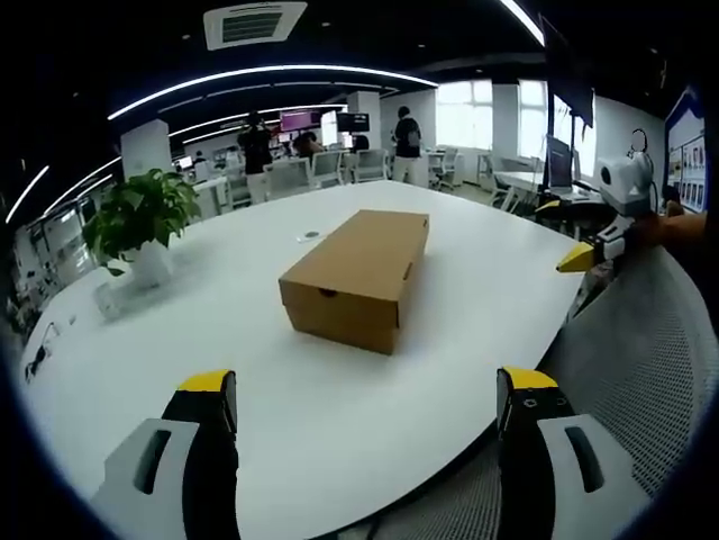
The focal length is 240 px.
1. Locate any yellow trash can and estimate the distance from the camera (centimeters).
I can't see the yellow trash can here.
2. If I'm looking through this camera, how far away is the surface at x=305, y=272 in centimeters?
I'd say 30 cm.
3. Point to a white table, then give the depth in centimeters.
x=225, y=326, 34 cm
